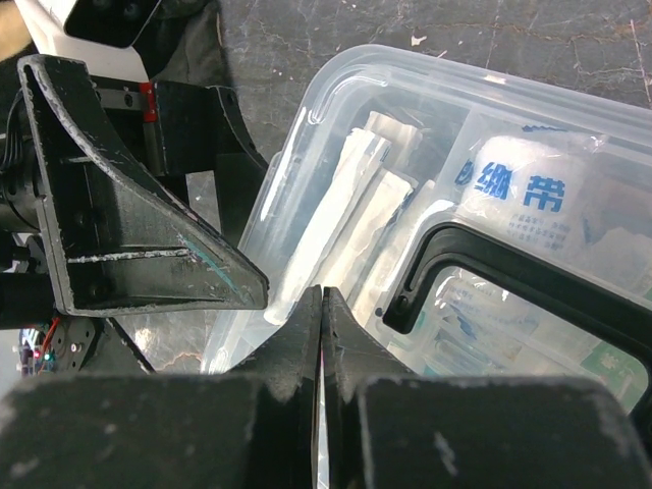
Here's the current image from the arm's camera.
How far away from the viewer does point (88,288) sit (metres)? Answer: ~0.178 m
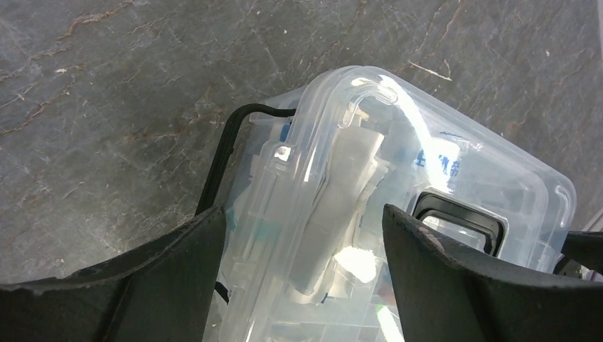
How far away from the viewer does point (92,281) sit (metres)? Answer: ~0.063 m
